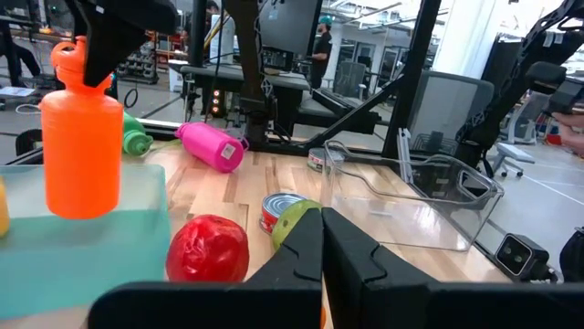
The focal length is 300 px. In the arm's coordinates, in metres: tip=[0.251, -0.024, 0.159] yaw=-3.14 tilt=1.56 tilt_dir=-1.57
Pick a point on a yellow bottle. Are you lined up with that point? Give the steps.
Yellow bottle: at (5, 220)
Going straight down, the gripper lands: below the picture
Error right in the picture ≈ -0.316 m
Error up in the picture ≈ 0.191 m
Picture right, in the arm's axes = (cos(yaw), sin(yaw)) = (cos(-3.14), sin(-3.14)) = (-1.000, -0.002)
Picture up, in the arm's axes = (-sin(yaw), cos(yaw)) = (0.002, -1.000)
Move = error right × picture right + error up × picture up = -0.316 × (-1.000, -0.002) + 0.191 × (0.002, -1.000) = (0.316, -0.190) m
New position = tip + move = (0.251, -0.024) + (0.316, -0.190) = (0.567, -0.214) m
Length of the move = √(0.316² + (-0.190)²) = 0.369 m
Lined up (within 0.02 m)? 0.369 ≥ 0.02, so no
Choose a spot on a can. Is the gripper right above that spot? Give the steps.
Can: at (278, 201)
Going straight down, the gripper lands: below the picture
Error right in the picture ≈ -0.013 m
Error up in the picture ≈ 0.303 m
Picture right, in the arm's axes = (cos(yaw), sin(yaw)) = (cos(-3.14), sin(-3.14)) = (-1.000, -0.002)
Picture up, in the arm's axes = (-sin(yaw), cos(yaw)) = (0.002, -1.000)
Move = error right × picture right + error up × picture up = -0.013 × (-1.000, -0.002) + 0.303 × (0.002, -1.000) = (0.014, -0.303) m
New position = tip + move = (0.251, -0.024) + (0.014, -0.303) = (0.265, -0.327) m
Length of the move = √(0.014² + (-0.303)²) = 0.303 m
Lined up (within 0.02 m)? 0.303 ≥ 0.02, so no
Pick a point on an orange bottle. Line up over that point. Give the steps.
Orange bottle: at (82, 113)
Going straight down, the gripper lands: below the picture
Error right in the picture ≈ -0.222 m
Error up in the picture ≈ 0.196 m
Picture right, in the arm's axes = (cos(yaw), sin(yaw)) = (cos(-3.14), sin(-3.14)) = (-1.000, -0.002)
Picture up, in the arm's axes = (-sin(yaw), cos(yaw)) = (0.002, -1.000)
Move = error right × picture right + error up × picture up = -0.222 × (-1.000, -0.002) + 0.196 × (0.002, -1.000) = (0.222, -0.196) m
New position = tip + move = (0.251, -0.024) + (0.222, -0.196) = (0.473, -0.220) m
Length of the move = √(0.222² + (-0.196)²) = 0.296 m
Lined up before moving (within 0.02 m)? 0.296 ≥ 0.02, so no
